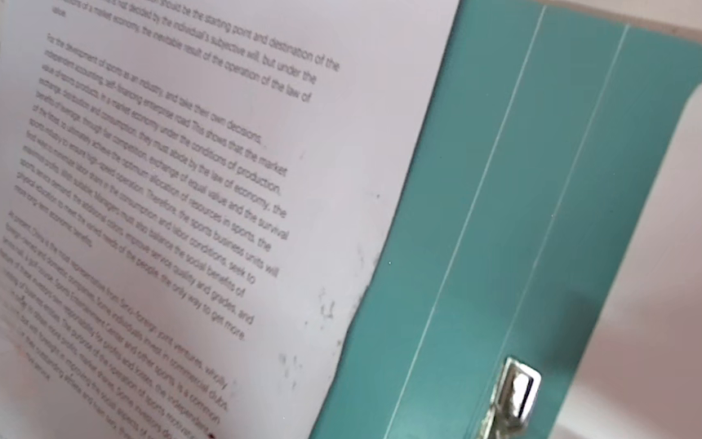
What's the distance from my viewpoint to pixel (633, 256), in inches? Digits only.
4.5
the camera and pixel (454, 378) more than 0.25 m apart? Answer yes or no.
no
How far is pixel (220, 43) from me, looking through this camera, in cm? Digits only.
19.1
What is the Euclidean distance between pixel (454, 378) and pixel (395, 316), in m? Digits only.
0.022
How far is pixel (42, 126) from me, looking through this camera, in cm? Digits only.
24.9
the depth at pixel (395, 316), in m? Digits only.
0.149
